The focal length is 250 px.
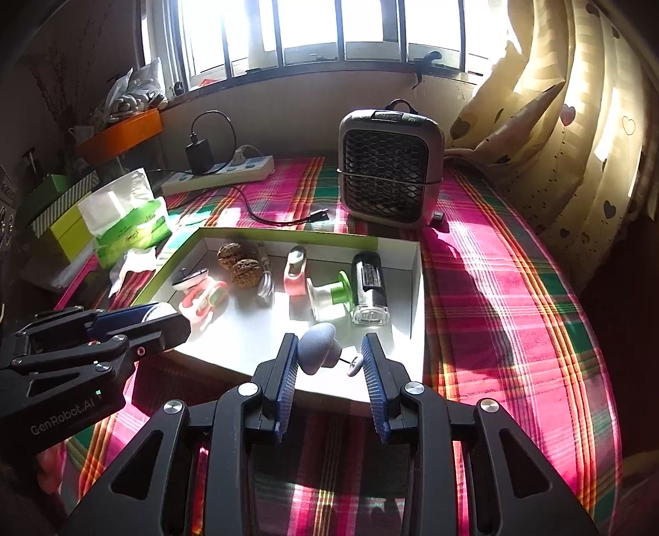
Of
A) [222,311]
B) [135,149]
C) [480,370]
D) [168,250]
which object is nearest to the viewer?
[480,370]

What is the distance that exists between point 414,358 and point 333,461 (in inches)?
3.38

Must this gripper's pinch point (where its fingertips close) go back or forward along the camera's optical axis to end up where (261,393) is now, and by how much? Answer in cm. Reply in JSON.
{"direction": "back", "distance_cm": 5.4}

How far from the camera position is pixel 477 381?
15.2 centimetres

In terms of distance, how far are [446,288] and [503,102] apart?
1.478 ft

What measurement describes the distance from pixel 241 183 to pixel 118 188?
231 mm

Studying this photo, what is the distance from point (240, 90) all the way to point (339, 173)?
1.419 feet

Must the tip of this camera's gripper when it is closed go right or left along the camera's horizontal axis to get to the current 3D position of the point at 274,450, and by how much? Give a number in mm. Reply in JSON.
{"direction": "left", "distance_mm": 35}

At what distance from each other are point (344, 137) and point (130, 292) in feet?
1.021

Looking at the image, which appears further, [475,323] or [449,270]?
[449,270]

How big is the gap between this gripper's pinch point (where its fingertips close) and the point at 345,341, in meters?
0.060

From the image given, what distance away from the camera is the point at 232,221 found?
12.82 inches

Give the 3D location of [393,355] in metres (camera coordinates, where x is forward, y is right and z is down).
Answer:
(0.174, 0.048, 0.057)

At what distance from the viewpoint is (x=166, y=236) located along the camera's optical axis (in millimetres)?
320

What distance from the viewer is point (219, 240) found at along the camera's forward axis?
26.8cm

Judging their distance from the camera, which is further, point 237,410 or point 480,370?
point 480,370

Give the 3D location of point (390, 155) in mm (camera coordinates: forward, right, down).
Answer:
(229, 64, -122)

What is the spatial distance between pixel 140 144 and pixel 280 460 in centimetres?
73.1

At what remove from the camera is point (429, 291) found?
218 mm

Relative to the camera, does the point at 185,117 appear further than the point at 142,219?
Yes

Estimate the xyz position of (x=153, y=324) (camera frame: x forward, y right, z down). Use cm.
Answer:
(10.9, -9.1, 2.5)

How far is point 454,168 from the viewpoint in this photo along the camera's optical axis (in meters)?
0.446

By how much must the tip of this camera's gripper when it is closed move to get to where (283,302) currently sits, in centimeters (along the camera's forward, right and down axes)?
(8.9, -4.0, -1.4)

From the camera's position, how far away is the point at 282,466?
4.89 inches

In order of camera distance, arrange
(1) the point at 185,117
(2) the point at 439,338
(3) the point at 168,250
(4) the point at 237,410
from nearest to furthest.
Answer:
(4) the point at 237,410 → (2) the point at 439,338 → (3) the point at 168,250 → (1) the point at 185,117

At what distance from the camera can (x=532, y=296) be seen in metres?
0.199

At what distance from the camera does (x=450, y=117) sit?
1.437ft
